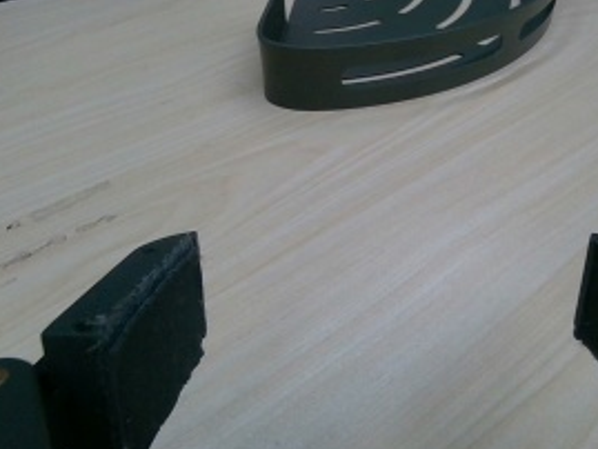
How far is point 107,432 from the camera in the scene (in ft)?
0.225

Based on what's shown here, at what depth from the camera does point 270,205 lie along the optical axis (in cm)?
24.4

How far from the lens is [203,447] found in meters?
0.164

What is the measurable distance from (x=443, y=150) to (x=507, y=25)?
0.368 feet

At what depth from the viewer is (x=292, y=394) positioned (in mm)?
174

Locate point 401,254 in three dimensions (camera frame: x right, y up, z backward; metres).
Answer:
(0.046, -0.013, -0.214)

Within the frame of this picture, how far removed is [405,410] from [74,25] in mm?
399

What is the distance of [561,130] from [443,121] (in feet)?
0.224

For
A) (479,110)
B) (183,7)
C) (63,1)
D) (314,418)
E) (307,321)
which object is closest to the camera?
(314,418)

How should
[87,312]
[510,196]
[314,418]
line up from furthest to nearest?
[510,196], [314,418], [87,312]

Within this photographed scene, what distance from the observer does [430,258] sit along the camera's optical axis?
0.210 m

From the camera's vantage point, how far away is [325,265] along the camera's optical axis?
0.213m

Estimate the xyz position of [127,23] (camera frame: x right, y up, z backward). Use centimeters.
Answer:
(-13.7, 16.3, -40.7)

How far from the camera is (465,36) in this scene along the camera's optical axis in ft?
0.961

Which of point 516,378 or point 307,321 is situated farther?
point 307,321

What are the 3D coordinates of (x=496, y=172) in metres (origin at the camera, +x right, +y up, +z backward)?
(0.105, 0.028, -0.246)

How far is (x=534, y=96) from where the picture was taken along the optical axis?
0.292 metres

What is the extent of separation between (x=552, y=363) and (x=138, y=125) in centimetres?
25.7

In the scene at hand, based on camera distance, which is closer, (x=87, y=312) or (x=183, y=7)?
(x=87, y=312)

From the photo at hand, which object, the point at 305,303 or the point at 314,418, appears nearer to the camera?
the point at 314,418

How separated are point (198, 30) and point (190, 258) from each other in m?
0.342

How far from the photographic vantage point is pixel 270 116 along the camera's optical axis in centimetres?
29.8

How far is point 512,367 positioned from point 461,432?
32 millimetres
